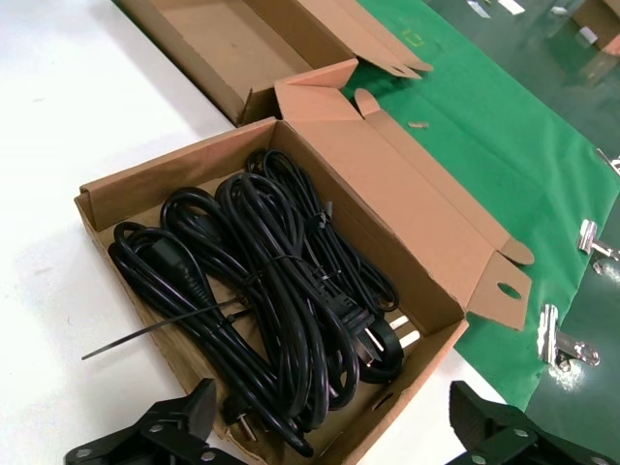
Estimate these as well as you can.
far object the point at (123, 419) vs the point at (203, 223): the point at (203, 223)
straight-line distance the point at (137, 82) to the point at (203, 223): 19.3 centimeters
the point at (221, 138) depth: 31.5 centimeters
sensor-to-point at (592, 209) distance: 57.4 centimeters
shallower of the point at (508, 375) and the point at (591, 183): the point at (508, 375)
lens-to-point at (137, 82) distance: 38.7 centimeters
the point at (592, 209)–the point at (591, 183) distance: 6.8 centimeters
